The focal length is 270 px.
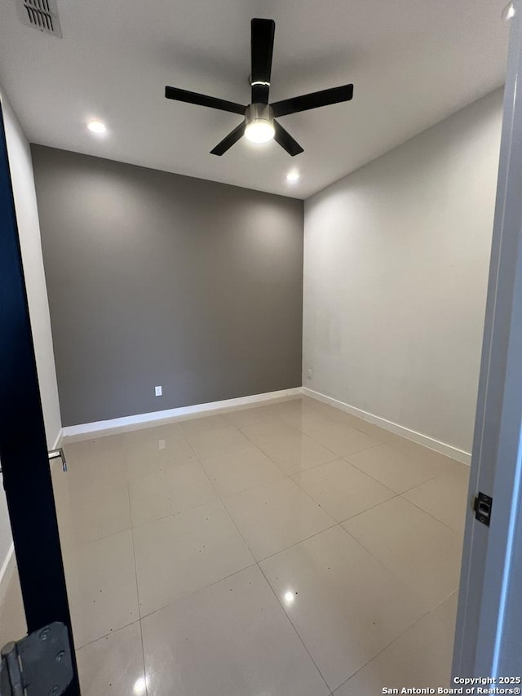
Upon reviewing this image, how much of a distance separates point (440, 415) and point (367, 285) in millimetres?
1560

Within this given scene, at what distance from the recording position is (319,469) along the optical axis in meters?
2.30

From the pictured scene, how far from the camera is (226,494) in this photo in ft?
6.57

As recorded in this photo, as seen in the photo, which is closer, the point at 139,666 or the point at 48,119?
the point at 139,666

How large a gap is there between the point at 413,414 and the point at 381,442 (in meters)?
0.43

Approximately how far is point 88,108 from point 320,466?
347 cm

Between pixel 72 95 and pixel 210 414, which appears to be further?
pixel 210 414

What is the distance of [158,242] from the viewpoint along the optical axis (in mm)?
3217

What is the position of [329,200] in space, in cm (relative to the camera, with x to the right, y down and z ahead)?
(90, -193, 356)

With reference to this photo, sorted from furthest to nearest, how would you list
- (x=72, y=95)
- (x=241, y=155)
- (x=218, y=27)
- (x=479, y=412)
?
(x=241, y=155) → (x=72, y=95) → (x=218, y=27) → (x=479, y=412)

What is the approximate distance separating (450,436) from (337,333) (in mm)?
1699

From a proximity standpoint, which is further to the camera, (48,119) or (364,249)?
(364,249)

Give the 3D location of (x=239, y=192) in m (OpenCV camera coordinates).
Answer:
(-0.29, -2.04, 3.59)

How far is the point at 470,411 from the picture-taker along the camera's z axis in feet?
7.64

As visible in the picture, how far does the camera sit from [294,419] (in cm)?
336

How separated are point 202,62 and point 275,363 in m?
3.19

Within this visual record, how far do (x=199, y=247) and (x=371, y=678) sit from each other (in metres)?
3.66

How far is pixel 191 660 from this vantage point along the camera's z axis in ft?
3.44

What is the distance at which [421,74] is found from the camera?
1.87 m

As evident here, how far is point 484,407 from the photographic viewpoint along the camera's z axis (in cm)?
54

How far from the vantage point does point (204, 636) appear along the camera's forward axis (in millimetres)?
1131

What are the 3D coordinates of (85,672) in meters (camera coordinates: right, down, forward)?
(-0.65, 1.20, 1.01)

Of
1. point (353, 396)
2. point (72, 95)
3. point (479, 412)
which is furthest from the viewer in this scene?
point (353, 396)
